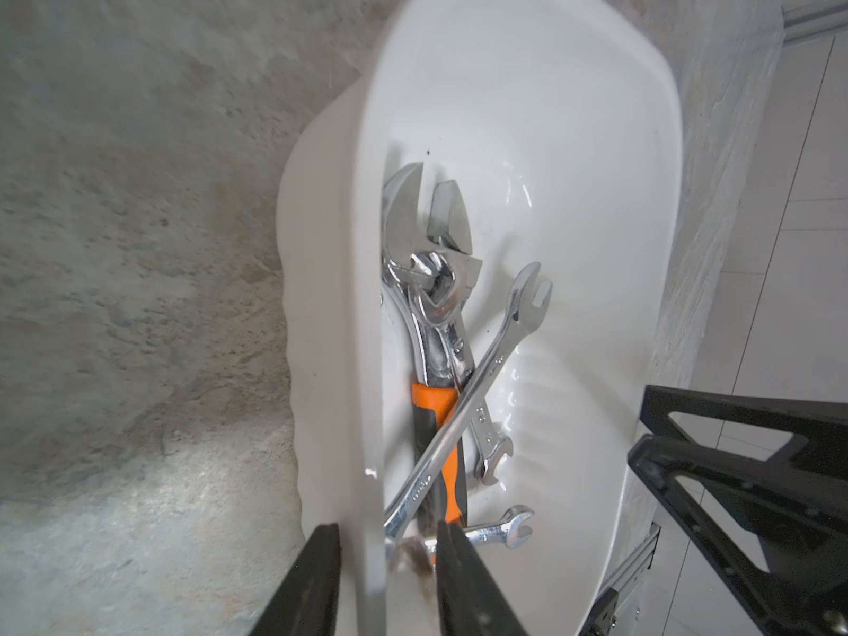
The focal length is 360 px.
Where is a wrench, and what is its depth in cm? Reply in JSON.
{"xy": [530, 297], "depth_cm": 16.8}
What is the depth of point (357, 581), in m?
0.076
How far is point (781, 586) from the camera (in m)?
0.131
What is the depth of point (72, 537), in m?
0.096
